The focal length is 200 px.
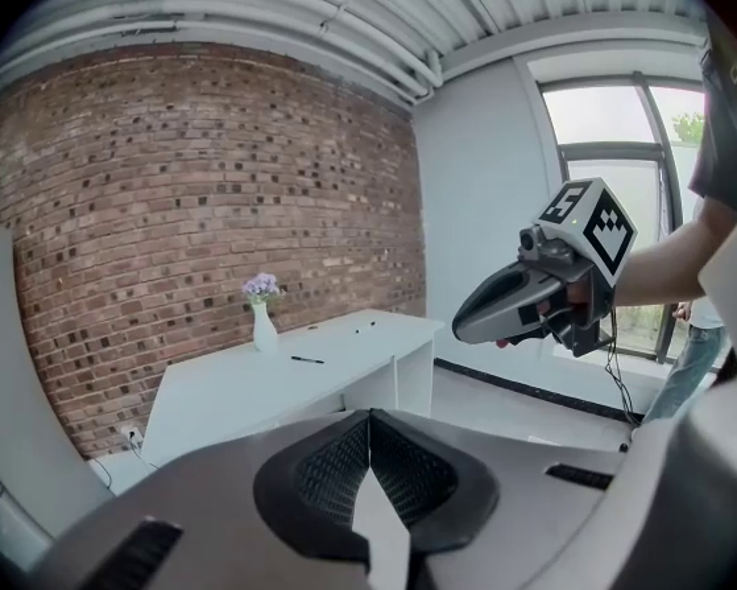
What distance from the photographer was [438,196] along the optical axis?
5.527 ft

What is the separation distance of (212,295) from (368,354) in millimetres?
790

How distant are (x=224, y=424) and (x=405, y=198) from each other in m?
1.85

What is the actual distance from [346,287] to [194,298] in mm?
876

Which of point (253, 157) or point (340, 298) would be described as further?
point (340, 298)

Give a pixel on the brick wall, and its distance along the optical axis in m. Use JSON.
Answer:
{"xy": [211, 193], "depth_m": 0.768}

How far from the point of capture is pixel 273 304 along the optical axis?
1024mm

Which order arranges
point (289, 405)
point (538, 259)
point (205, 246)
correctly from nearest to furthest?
point (538, 259) < point (289, 405) < point (205, 246)

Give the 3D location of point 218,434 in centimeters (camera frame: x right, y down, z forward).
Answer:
(-34.8, 31.5, 32.9)

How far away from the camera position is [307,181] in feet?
3.57

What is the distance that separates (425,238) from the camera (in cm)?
186.6

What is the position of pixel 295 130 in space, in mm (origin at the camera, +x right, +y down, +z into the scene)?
(-433, -1006, 991)

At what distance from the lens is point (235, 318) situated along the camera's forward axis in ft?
2.94

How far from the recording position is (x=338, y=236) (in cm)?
125.8

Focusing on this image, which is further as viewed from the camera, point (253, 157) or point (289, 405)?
point (253, 157)

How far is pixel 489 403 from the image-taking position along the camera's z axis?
1.29 metres

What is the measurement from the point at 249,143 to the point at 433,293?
6.040 ft

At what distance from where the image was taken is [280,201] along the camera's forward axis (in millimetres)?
999
